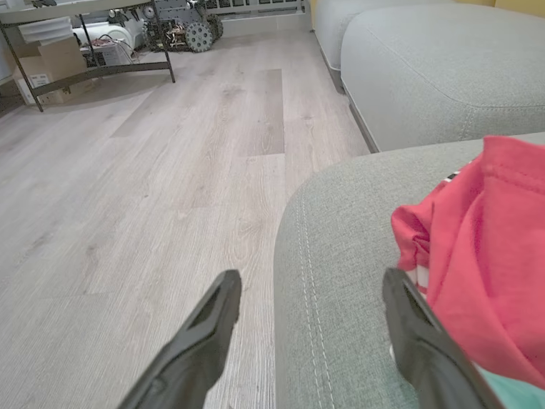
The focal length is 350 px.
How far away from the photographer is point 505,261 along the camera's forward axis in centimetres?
14.6

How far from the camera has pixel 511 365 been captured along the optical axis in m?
0.127

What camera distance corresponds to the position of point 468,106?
0.553 metres

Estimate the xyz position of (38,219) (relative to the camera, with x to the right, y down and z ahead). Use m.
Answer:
(-0.662, 0.045, 1.078)

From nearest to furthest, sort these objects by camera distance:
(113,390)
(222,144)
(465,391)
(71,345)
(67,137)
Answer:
(465,391), (113,390), (71,345), (222,144), (67,137)

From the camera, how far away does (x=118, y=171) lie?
4.181 ft

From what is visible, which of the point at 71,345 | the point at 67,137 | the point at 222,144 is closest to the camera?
the point at 71,345

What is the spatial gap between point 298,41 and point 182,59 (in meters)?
0.882

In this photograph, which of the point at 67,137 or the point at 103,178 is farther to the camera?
the point at 67,137

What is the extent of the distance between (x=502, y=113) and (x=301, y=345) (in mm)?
496

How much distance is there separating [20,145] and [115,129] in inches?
15.46

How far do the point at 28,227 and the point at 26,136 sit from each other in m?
0.850

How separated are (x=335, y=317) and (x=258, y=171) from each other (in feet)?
3.032

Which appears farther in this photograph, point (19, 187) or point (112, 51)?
point (112, 51)

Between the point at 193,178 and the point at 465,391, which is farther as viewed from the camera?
the point at 193,178

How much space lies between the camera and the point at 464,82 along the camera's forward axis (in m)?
0.601

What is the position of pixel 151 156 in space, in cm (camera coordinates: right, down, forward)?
(-42.8, -16.8, 134.3)

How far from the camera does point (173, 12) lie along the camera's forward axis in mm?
2869

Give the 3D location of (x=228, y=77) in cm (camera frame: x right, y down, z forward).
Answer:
(-24.4, -73.0, 214.0)

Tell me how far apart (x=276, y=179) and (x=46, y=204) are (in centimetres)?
70.4

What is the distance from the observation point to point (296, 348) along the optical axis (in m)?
0.244

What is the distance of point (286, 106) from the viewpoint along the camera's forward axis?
162.5 cm

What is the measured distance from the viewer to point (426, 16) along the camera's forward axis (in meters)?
1.112
